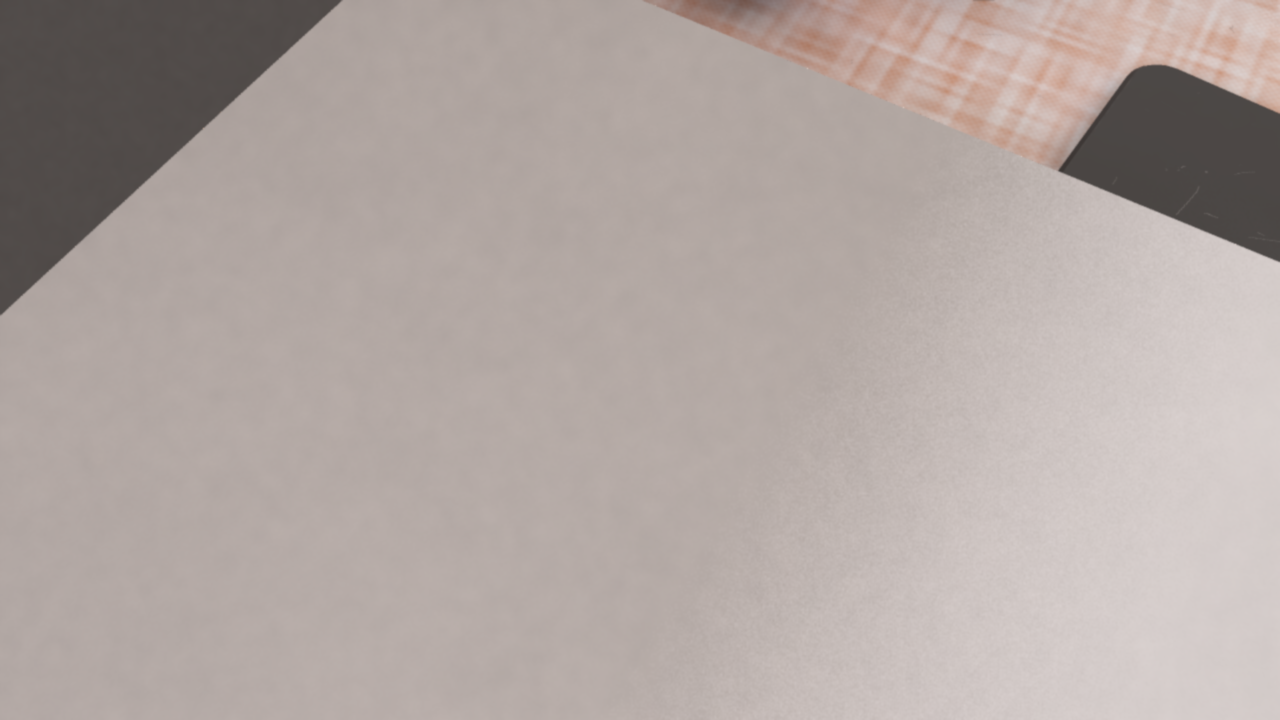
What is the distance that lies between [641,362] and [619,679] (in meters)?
0.06

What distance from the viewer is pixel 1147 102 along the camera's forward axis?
32.2 centimetres

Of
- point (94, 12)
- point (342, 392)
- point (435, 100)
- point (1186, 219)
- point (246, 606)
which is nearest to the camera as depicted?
point (246, 606)

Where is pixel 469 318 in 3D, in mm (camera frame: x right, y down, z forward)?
(-34, -8, 239)

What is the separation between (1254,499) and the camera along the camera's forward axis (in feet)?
0.71

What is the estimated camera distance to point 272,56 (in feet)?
2.01

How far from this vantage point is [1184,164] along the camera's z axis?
311 mm

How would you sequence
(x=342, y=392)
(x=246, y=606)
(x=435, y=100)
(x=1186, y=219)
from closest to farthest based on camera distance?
(x=246, y=606)
(x=342, y=392)
(x=435, y=100)
(x=1186, y=219)

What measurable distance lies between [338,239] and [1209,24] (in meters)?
0.26

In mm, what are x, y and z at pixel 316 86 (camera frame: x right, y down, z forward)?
(-74, -62, 274)

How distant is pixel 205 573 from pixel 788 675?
102 millimetres

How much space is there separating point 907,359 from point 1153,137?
131mm

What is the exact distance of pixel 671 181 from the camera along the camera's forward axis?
257mm

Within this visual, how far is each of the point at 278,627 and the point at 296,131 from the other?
115 millimetres

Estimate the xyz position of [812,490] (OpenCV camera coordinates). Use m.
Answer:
(0.031, 0.024, 0.218)

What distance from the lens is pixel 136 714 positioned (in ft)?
0.65

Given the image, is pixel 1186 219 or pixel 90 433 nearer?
pixel 90 433

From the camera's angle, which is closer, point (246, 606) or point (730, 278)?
point (246, 606)

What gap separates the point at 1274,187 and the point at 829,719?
0.20 metres

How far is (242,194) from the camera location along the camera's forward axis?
0.26m

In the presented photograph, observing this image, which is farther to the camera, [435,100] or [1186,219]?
[1186,219]

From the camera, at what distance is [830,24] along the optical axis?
35.2 centimetres

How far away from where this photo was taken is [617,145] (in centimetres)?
26.3
